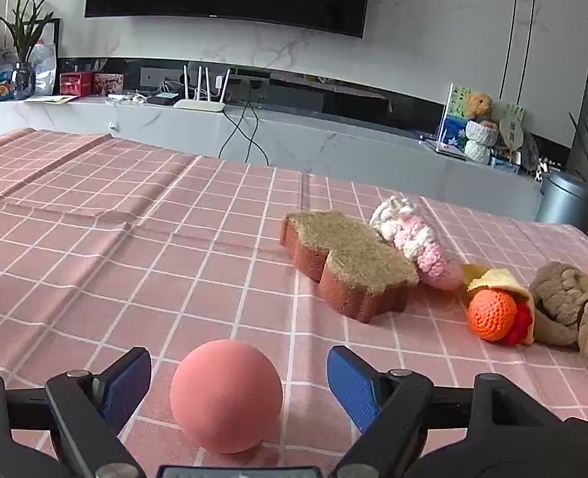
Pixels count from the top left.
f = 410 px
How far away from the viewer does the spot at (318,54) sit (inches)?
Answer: 64.0 in
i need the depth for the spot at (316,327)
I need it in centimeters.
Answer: 28.6 cm
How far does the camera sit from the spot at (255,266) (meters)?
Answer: 0.346 m
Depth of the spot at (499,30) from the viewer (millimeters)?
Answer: 1507 mm
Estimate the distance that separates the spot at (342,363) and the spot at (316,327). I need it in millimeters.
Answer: 168 mm
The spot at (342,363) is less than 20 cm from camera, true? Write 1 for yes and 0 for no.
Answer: 1
